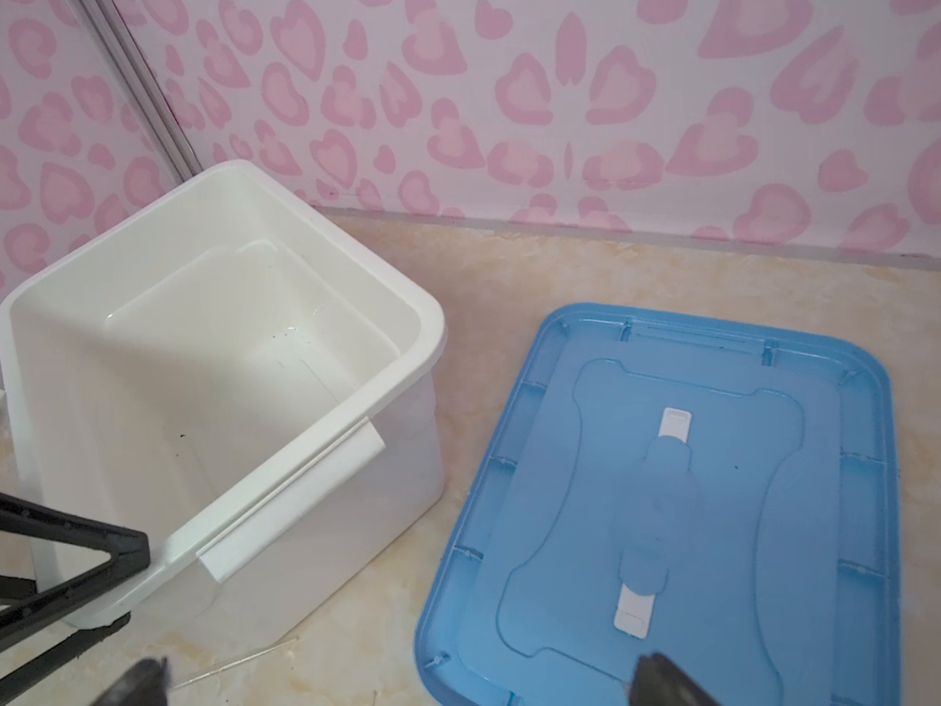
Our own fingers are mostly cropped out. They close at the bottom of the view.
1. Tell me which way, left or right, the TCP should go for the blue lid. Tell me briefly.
Confirmed: right.
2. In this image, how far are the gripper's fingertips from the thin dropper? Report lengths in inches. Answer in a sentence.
The fingertips are 12.9 inches from the thin dropper.
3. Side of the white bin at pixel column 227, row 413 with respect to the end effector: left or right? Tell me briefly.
Left, I think.
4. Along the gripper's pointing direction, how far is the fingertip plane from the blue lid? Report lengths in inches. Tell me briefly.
8.6 inches from the fingertips.
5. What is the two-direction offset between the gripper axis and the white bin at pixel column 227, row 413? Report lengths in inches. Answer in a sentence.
Shift 6.3 inches to the left and 5.8 inches down.
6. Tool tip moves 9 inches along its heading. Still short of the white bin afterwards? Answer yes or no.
Yes.
